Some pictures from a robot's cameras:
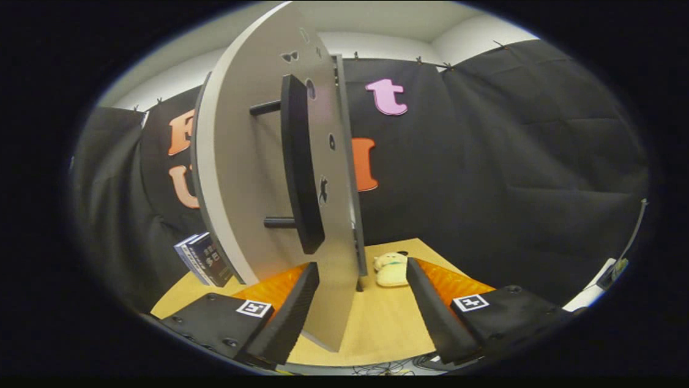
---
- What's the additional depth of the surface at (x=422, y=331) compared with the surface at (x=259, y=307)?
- 26.8 cm
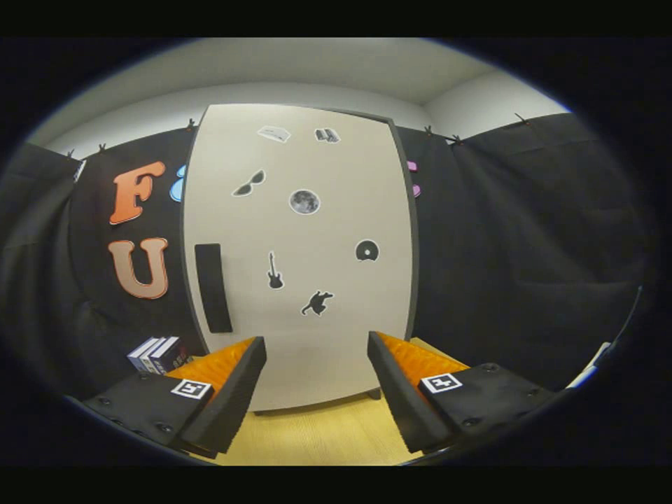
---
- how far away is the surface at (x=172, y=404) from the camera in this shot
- 4.8 cm
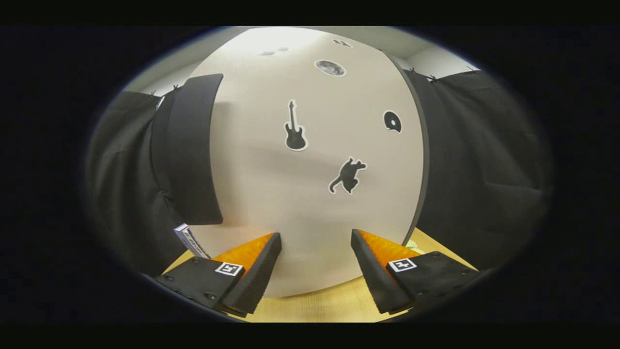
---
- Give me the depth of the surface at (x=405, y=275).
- 6.1 cm
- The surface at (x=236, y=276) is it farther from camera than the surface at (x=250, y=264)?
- nope
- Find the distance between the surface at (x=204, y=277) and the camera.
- 5.5 cm
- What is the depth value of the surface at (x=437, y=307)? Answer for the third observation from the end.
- 8.0 cm
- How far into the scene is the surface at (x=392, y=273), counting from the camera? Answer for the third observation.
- 6.9 cm
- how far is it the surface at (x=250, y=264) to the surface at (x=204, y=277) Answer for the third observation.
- 3.8 cm
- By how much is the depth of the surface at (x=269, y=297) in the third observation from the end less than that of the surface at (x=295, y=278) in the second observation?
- 19.6 cm
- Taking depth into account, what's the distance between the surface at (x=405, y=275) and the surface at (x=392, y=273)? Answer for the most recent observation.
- 1.0 cm
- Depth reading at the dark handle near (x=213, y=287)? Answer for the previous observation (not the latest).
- 25.1 cm
